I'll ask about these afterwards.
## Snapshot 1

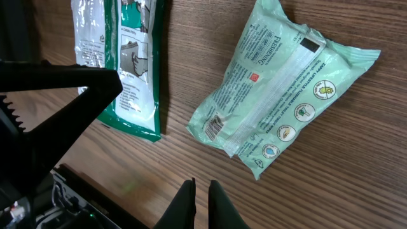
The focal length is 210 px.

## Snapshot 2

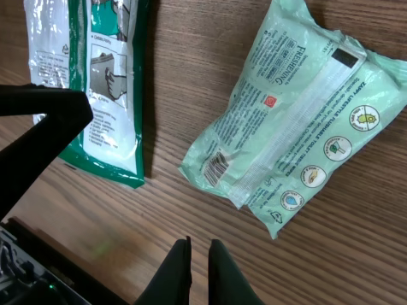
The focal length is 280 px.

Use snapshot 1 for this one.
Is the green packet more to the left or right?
Right.
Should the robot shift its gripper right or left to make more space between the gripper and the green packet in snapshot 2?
Left.
